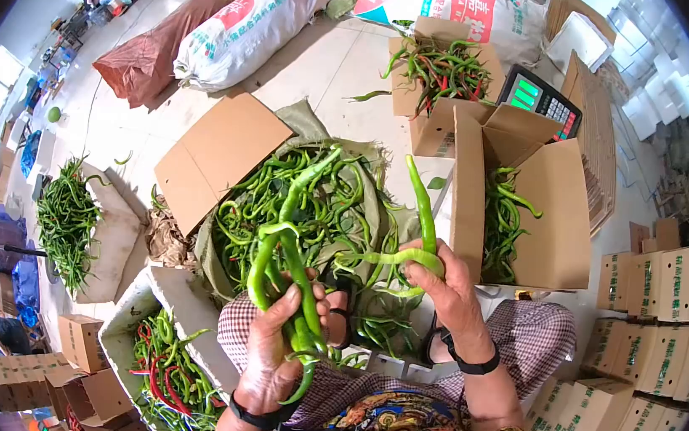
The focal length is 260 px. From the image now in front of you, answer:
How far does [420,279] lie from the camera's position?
273 mm

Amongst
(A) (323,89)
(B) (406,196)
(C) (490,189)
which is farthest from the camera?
(A) (323,89)

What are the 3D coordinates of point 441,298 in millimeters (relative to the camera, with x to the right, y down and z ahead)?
(106, 89, 256)

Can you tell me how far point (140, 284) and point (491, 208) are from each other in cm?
99.6

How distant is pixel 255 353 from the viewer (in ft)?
0.763

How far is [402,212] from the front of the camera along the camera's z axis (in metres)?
0.756

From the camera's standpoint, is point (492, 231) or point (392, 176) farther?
point (392, 176)

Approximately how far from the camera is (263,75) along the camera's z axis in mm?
943

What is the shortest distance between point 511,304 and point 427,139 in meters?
0.509

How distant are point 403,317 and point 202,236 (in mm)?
662

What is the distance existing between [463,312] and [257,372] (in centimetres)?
23.7

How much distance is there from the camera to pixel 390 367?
26.62 inches

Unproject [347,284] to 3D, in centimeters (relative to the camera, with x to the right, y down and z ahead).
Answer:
(0.9, 19.7, 71.8)

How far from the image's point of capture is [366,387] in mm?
406

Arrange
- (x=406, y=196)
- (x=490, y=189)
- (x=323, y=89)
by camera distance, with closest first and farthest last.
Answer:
(x=490, y=189) < (x=406, y=196) < (x=323, y=89)

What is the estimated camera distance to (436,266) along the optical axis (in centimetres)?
25.8

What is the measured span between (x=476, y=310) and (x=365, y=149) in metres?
0.645

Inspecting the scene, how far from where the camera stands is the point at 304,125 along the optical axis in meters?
0.851

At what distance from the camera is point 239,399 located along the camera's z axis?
0.777 feet

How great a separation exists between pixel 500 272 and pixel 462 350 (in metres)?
0.380

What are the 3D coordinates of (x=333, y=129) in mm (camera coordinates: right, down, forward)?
(-38, -301, 867)

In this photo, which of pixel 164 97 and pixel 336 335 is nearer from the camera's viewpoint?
pixel 336 335

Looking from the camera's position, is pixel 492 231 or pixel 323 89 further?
pixel 323 89
